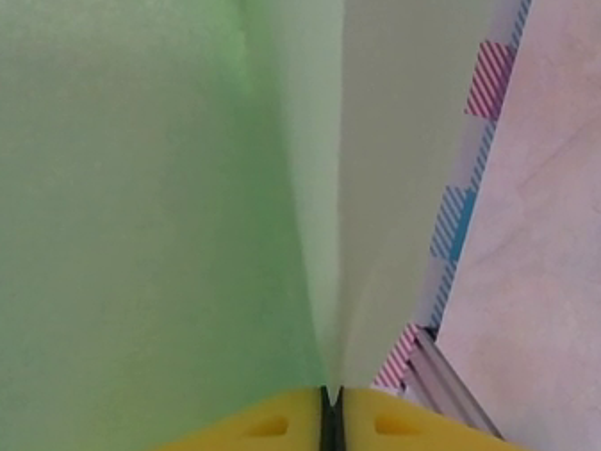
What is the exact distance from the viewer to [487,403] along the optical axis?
655mm

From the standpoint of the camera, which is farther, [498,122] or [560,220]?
[498,122]

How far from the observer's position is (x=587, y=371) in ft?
1.672

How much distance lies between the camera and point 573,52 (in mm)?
612

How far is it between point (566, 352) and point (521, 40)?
34.8 cm

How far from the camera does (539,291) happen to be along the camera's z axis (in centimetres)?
59.8

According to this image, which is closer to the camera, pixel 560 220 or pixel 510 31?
pixel 560 220

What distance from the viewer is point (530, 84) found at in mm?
686

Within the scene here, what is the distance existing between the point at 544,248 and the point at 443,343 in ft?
0.709

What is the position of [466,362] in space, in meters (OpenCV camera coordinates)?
(0.167, 0.137, 0.715)

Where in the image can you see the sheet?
(27, 88)

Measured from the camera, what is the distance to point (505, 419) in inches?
24.23

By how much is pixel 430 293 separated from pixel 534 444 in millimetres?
317

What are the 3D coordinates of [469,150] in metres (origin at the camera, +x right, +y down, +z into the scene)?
(0.202, -0.090, 0.824)

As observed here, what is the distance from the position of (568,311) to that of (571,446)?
10.0 cm

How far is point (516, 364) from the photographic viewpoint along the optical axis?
0.615m

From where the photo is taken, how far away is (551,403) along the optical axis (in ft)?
1.796
